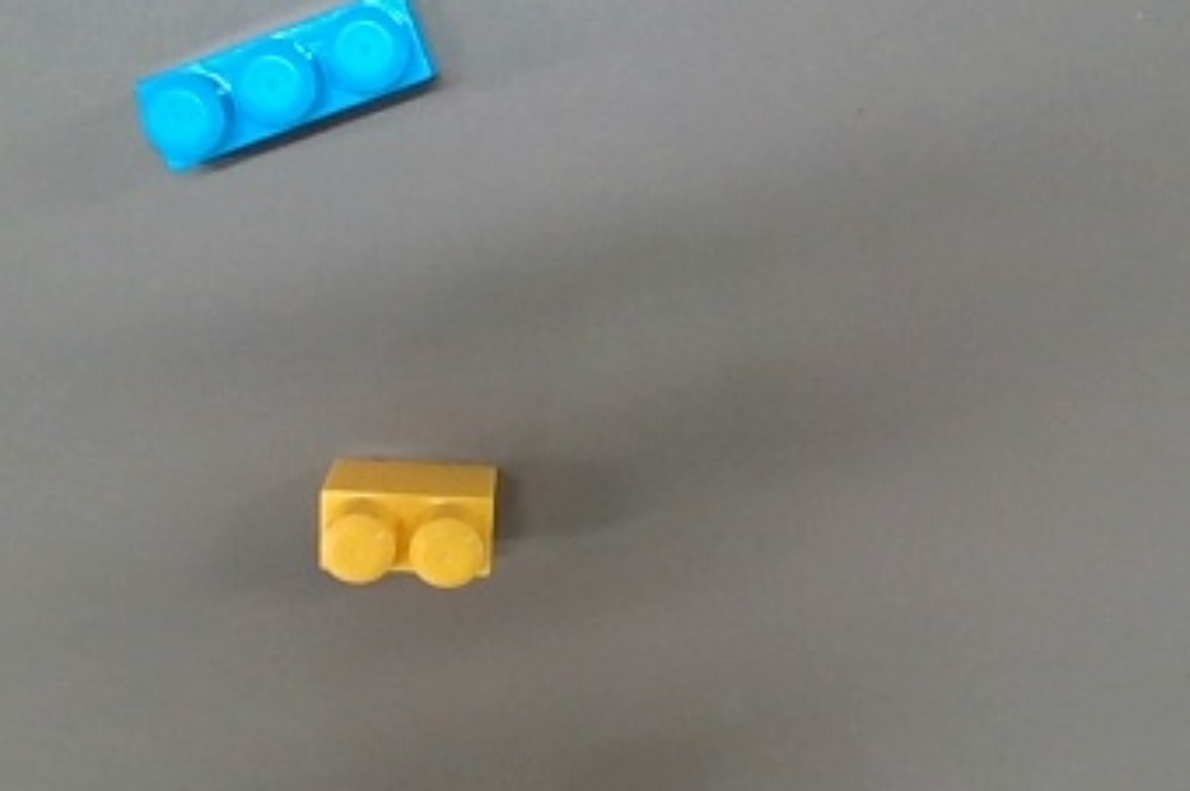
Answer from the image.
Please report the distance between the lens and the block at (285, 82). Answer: 0.433 m
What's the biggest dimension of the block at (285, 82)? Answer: 0.095 m
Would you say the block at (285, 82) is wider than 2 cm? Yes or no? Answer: yes
